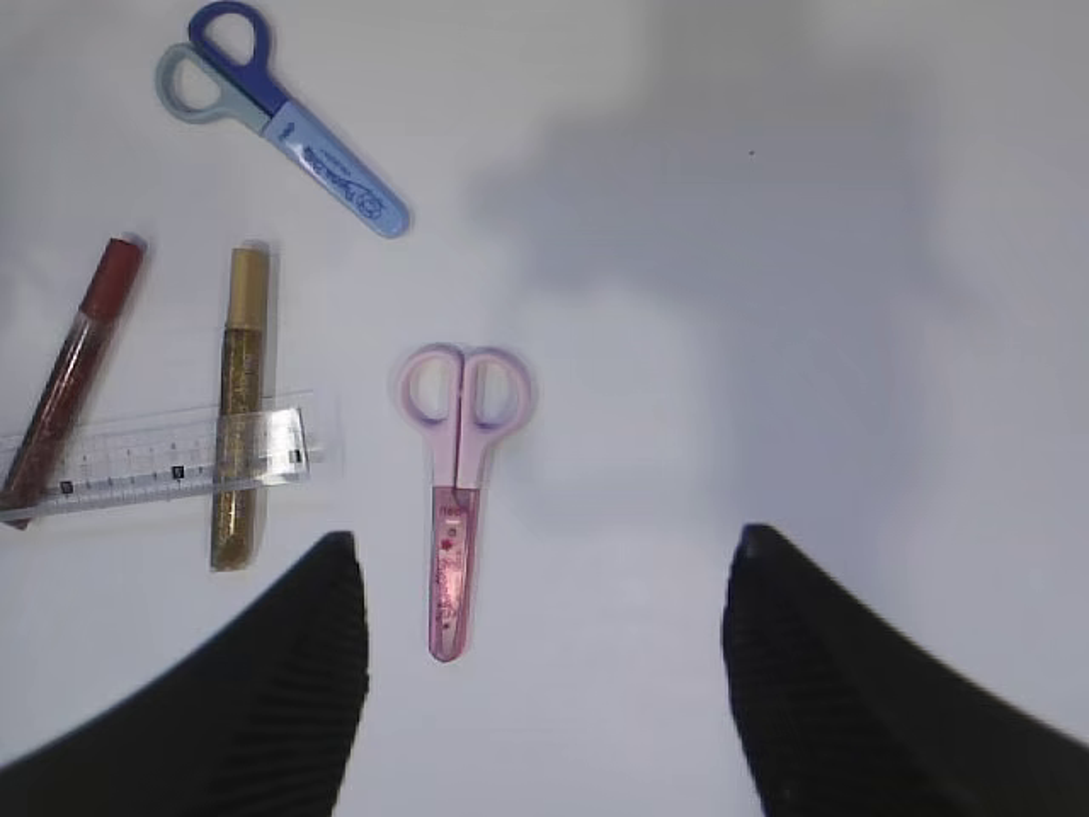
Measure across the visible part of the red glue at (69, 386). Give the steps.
Physical size ~ 12.9 cm
Endpoints: (11, 519), (135, 237)
Size in the image = sqrt((135 - 11)**2 + (519 - 237)**2) = 308 px
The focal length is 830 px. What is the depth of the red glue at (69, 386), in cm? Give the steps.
Depth = focal length * physical size / size in the image = 830 * 12.9 / 308 = 34.8 cm
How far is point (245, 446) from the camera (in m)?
0.332
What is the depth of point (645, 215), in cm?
31.9
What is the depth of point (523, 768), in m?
0.332
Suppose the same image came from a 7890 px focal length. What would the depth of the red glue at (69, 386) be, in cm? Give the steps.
Depth = focal length * physical size / size in the image = 7890 * 12.9 / 308 = 330.5 cm
